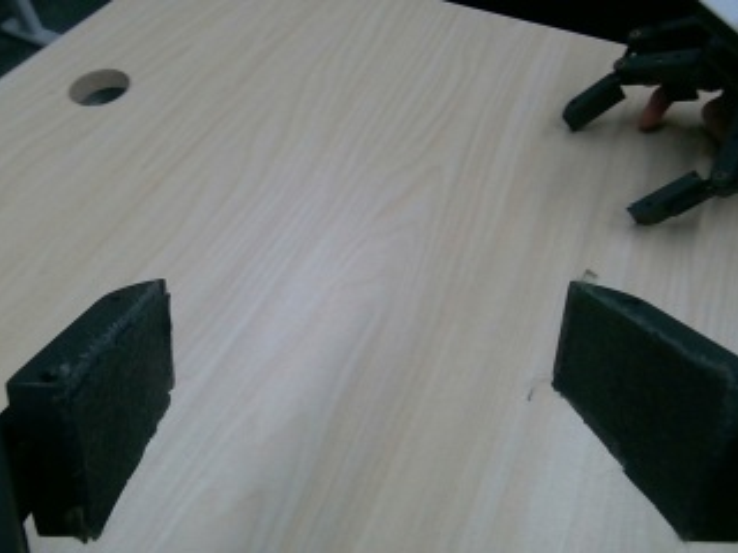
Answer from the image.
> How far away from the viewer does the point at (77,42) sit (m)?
0.420 m
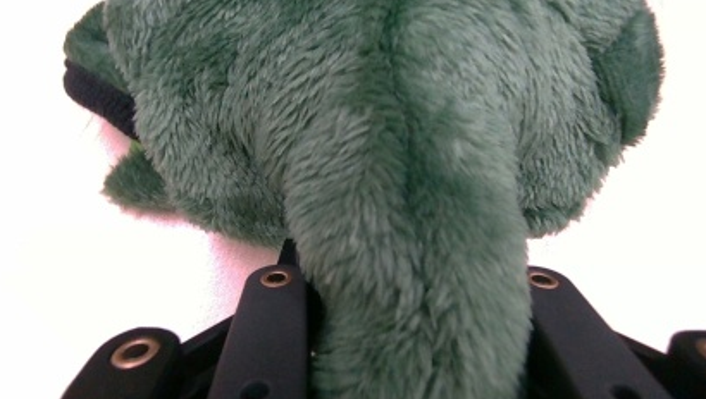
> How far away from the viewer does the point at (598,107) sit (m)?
0.085 m
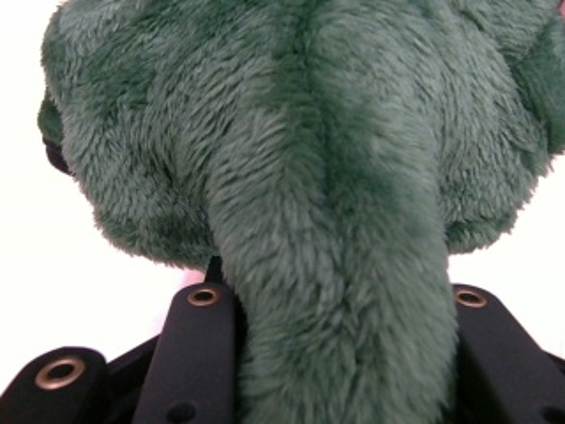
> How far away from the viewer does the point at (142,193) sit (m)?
0.087 m
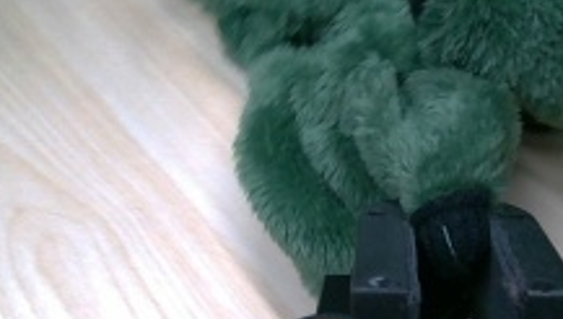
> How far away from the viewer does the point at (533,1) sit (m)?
0.110 m
